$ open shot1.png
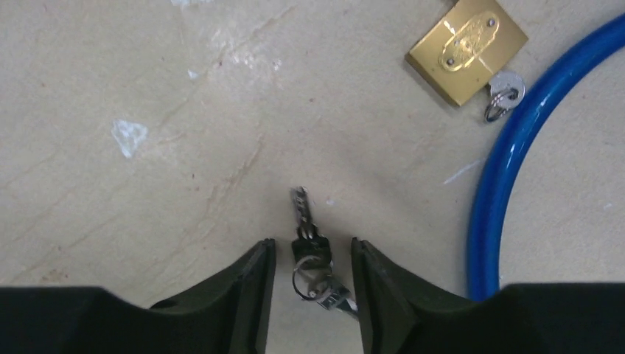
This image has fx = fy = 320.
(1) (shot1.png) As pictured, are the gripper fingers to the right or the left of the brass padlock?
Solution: left
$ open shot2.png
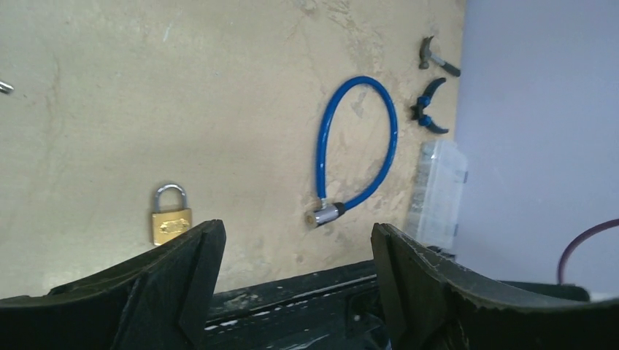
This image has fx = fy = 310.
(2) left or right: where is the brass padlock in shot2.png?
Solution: left
